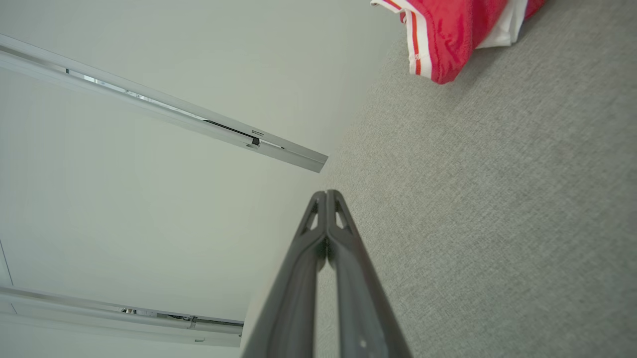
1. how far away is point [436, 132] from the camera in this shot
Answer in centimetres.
The depth is 21.5 cm.
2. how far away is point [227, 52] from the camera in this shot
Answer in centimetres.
The depth is 64.3 cm.
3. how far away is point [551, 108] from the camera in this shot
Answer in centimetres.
The depth is 13.8 cm.
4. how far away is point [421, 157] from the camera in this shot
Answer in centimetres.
The depth is 22.1 cm.
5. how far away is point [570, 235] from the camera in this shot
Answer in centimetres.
The depth is 11.4 cm.
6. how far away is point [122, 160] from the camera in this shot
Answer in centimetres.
The depth is 77.5 cm.
